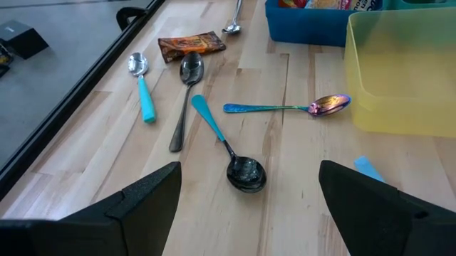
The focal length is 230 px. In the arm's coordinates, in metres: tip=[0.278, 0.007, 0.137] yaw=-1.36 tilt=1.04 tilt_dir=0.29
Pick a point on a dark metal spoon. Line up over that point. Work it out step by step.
Dark metal spoon: at (192, 65)
Going straight down, the gripper lands at: (263, 246)
Error right in the picture ≈ -0.094 m
Error up in the picture ≈ 0.284 m
Picture right, in the arm's axes = (cos(yaw), sin(yaw)) = (cos(-1.36), sin(-1.36)) = (0.209, -0.978)
Picture up, in the arm's axes = (-sin(yaw), cos(yaw)) = (0.978, 0.209)
Move = error right · picture right + error up · picture up = -0.094 · (0.209, -0.978) + 0.284 · (0.978, 0.209) = (0.258, 0.151) m
Target = tip + move = (0.278, 0.007) + (0.258, 0.151) = (0.536, 0.158) m
Length of the move = √(0.258² + 0.151²) = 0.299 m
Lined up before moving (within 0.02 m)? 0.299 ≥ 0.02, so no
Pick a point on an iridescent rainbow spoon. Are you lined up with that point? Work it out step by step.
Iridescent rainbow spoon: at (330, 104)
Going straight down, the gripper lands at: (263, 246)
Error right in the picture ≈ 0.105 m
Error up in the picture ≈ 0.168 m
Picture right, in the arm's axes = (cos(yaw), sin(yaw)) = (cos(-1.36), sin(-1.36)) = (0.209, -0.978)
Picture up, in the arm's axes = (-sin(yaw), cos(yaw)) = (0.978, 0.209)
Move = error right · picture right + error up · picture up = 0.105 · (0.209, -0.978) + 0.168 · (0.978, 0.209) = (0.186, -0.068) m
Target = tip + move = (0.278, 0.007) + (0.186, -0.068) = (0.464, -0.061) m
Length of the move = √(0.186² + (-0.068)²) = 0.198 m
Lined up (within 0.02 m)? 0.198 ≥ 0.02, so no
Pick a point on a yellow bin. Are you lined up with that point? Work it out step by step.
Yellow bin: at (401, 46)
Going straight down, the gripper lands at: (263, 246)
Error right in the picture ≈ 0.251 m
Error up in the picture ≈ 0.285 m
Picture right, in the arm's axes = (cos(yaw), sin(yaw)) = (cos(-1.36), sin(-1.36)) = (0.209, -0.978)
Picture up, in the arm's axes = (-sin(yaw), cos(yaw)) = (0.978, 0.209)
Move = error right · picture right + error up · picture up = 0.251 · (0.209, -0.978) + 0.285 · (0.978, 0.209) = (0.331, -0.186) m
Target = tip + move = (0.278, 0.007) + (0.331, -0.186) = (0.609, -0.179) m
Length of the move = √(0.331² + (-0.186)²) = 0.380 m
Lined up (within 0.02 m)? 0.380 ≥ 0.02, so no
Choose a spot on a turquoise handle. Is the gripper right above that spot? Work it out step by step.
Turquoise handle: at (198, 102)
Going straight down, the gripper lands at: (263, 246)
Error right in the picture ≈ -0.082 m
Error up in the picture ≈ 0.212 m
Picture right, in the arm's axes = (cos(yaw), sin(yaw)) = (cos(-1.36), sin(-1.36)) = (0.209, -0.978)
Picture up, in the arm's axes = (-sin(yaw), cos(yaw)) = (0.978, 0.209)
Move = error right · picture right + error up · picture up = -0.082 · (0.209, -0.978) + 0.212 · (0.978, 0.209) = (0.190, 0.125) m
Target = tip + move = (0.278, 0.007) + (0.190, 0.125) = (0.468, 0.132) m
Length of the move = √(0.190² + 0.125²) = 0.227 m
Lined up (within 0.02 m)? 0.227 ≥ 0.02, so no
